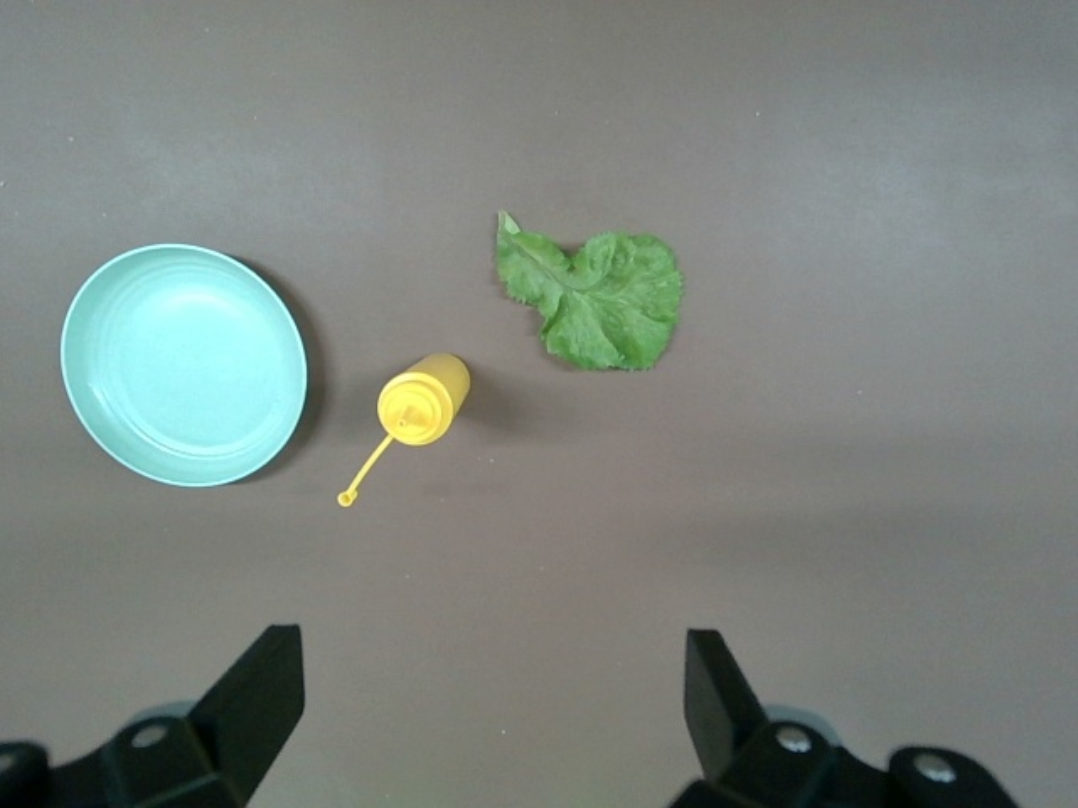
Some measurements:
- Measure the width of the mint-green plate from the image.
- roughly 7.8 inches
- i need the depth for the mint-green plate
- roughly 21.4 inches
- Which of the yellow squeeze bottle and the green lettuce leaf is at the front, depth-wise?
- the yellow squeeze bottle
